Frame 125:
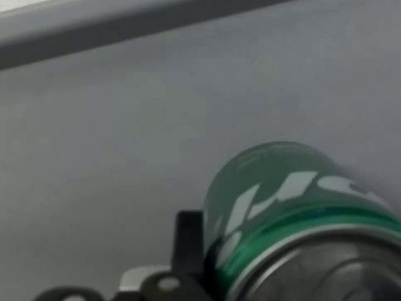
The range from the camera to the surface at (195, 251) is 0.139 m.
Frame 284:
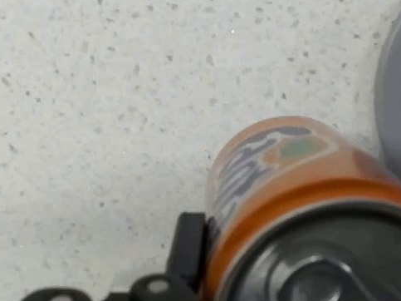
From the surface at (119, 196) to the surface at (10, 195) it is 0.047 m.
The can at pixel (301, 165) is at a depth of 0.141 m.
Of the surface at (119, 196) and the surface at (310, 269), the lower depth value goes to the surface at (310, 269).
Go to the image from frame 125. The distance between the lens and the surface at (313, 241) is 0.139 m.
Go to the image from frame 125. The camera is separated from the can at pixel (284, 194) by 0.161 m.
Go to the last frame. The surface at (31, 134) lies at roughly 0.258 m from the camera.
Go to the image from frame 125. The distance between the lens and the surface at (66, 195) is 0.257 m.
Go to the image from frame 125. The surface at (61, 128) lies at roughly 0.251 m from the camera.
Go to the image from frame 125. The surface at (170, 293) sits 0.119 m from the camera.
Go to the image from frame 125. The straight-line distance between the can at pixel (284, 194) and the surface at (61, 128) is 0.121 m.
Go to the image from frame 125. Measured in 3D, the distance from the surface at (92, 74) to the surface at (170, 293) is 0.146 m.
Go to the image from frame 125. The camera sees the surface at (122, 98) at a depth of 0.250 m.
